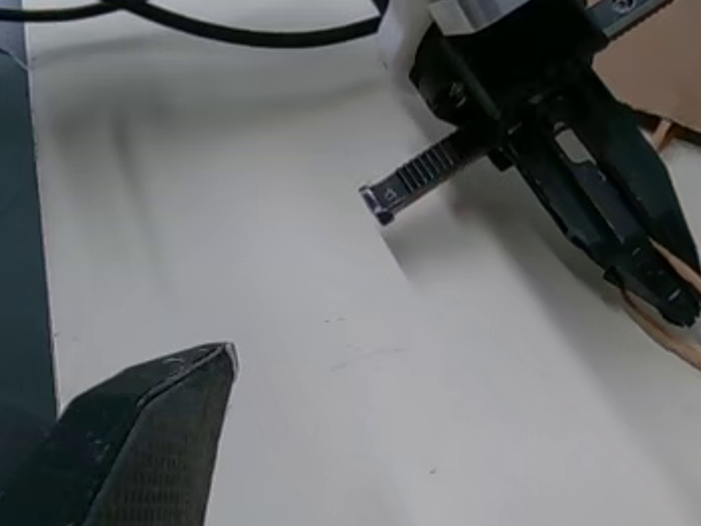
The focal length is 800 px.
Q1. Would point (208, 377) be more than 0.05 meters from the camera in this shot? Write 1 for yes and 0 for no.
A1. 1

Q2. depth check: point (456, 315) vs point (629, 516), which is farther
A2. point (456, 315)

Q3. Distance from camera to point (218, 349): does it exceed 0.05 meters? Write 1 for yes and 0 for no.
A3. 1

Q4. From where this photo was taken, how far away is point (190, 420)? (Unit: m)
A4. 0.087

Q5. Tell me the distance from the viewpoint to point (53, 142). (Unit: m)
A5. 0.308

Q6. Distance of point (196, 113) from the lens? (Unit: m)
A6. 0.305

